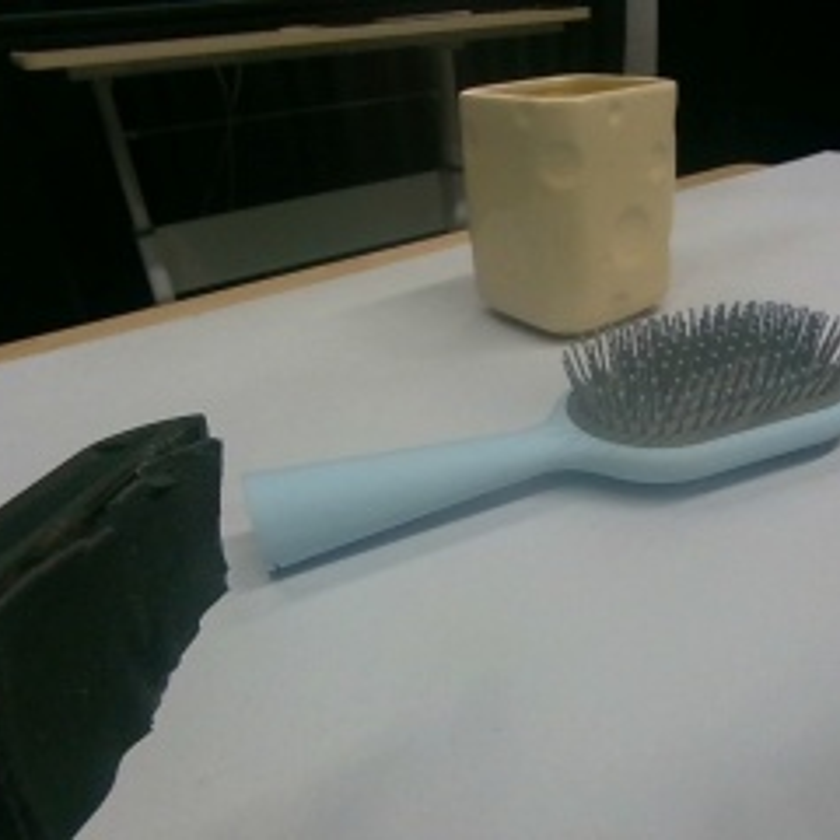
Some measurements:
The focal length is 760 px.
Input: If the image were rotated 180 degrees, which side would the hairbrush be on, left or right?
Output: Left.
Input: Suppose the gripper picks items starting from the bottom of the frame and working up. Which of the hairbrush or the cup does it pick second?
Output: The cup.
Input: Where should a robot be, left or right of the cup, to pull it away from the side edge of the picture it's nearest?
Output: Left.
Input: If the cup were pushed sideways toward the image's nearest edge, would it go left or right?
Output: Right.
